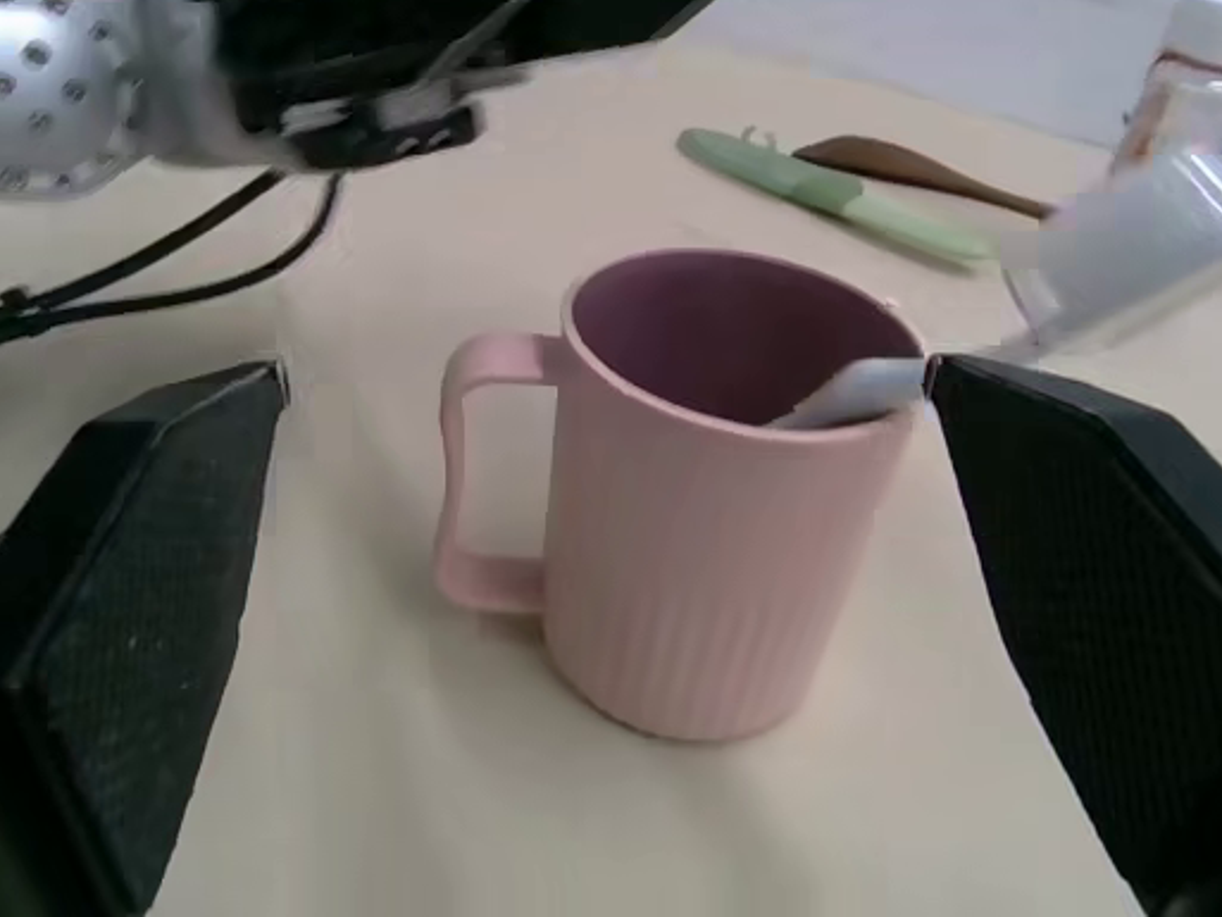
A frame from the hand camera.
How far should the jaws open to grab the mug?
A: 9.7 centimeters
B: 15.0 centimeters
A
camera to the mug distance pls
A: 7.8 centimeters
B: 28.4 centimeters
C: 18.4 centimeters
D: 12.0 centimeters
C
